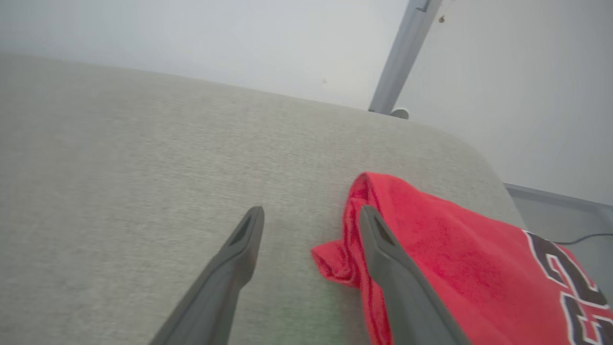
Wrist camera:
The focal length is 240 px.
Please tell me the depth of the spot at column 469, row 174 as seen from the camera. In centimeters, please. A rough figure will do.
Close to 29 cm.
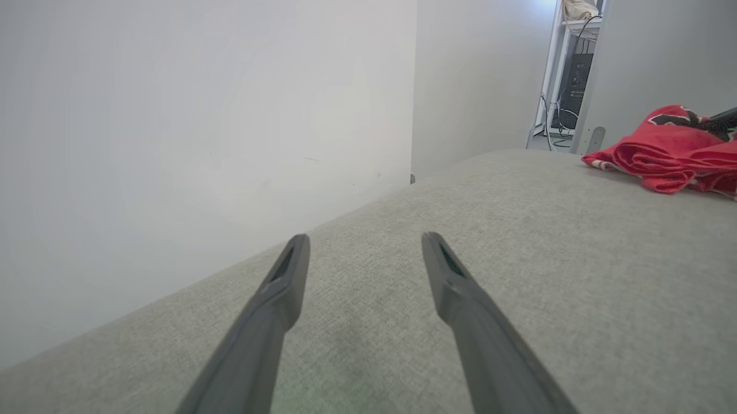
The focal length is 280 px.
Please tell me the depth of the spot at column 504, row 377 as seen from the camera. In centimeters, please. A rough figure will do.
Close to 6 cm.
